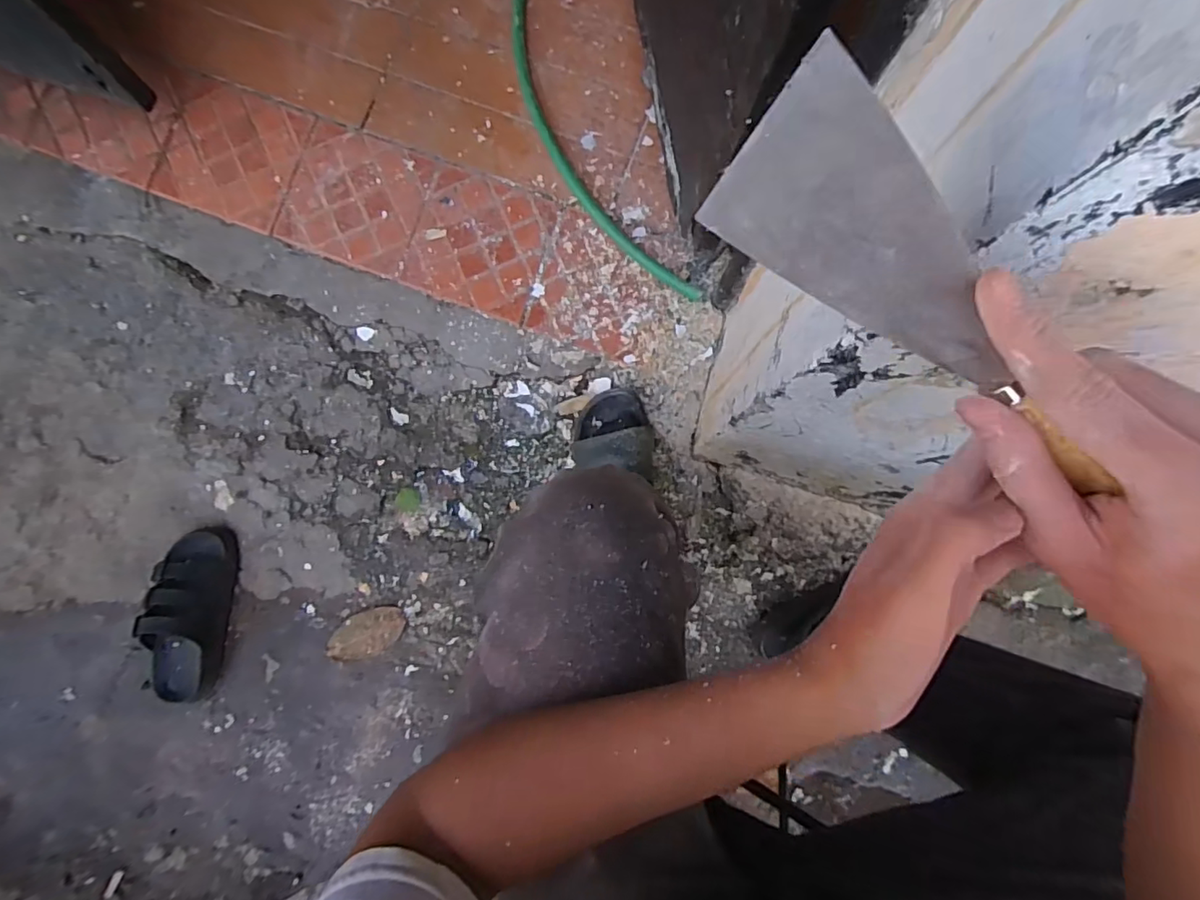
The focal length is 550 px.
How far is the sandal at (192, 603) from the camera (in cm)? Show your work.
Endpoints: (199, 527), (169, 701)
Real size ≈ 26.4 cm
Size in pixels = √((199 - 169)² + (701 - 527)²) = 177 px
Depth = focal length · real size / size in pixels = 550 · 26.4 / 177 = 82.0 cm
